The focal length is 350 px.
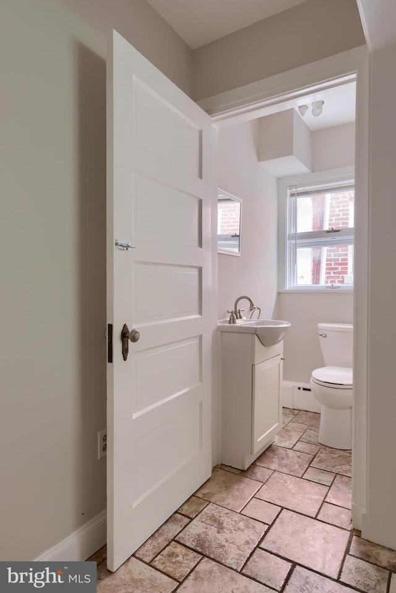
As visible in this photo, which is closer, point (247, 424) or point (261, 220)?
point (247, 424)

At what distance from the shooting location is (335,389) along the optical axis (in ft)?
7.78

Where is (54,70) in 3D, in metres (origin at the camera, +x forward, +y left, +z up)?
(1.29, 0.53, 0.83)

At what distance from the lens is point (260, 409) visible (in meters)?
2.20

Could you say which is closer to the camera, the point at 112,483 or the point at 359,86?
the point at 112,483

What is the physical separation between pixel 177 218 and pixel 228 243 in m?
0.90

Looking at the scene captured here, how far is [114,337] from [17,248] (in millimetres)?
460

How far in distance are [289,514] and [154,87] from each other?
6.94 feet

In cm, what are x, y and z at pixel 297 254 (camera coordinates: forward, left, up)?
(349, -100, 42)

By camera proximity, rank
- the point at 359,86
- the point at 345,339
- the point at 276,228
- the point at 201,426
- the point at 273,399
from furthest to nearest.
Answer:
1. the point at 276,228
2. the point at 345,339
3. the point at 273,399
4. the point at 201,426
5. the point at 359,86

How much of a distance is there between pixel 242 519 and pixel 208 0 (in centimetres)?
257

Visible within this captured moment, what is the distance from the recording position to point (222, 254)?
8.21 feet

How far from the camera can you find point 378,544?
60.2 inches

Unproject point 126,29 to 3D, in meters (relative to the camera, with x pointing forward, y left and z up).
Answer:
(1.64, 0.34, 1.26)

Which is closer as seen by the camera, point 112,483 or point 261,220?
point 112,483

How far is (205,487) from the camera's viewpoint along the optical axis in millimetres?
1959

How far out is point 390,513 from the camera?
1.52m

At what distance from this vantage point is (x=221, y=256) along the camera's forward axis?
2.49m

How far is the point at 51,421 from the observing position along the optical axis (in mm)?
1300

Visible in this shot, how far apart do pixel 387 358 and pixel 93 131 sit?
158cm

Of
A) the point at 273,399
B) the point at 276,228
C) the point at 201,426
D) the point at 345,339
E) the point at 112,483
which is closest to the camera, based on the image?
the point at 112,483

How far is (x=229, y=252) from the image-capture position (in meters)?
2.57

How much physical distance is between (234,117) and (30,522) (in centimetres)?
216
